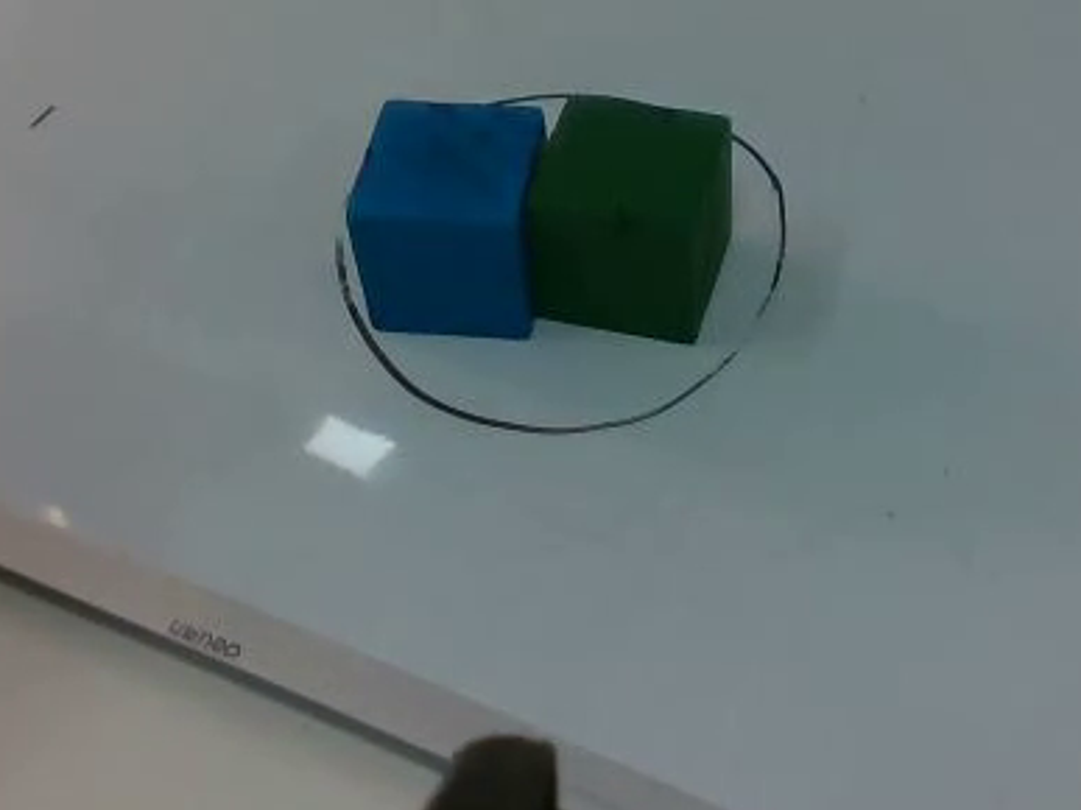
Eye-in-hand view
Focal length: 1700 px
required jaw opening for the blue cube at (437, 208): 0.049 meters
spatial distance the blue cube at (437, 208) to the green cube at (627, 202): 0.053 meters
measured depth of the green cube at (627, 202): 0.466 meters
the blue cube at (437, 208) distance from viewpoint: 0.470 meters
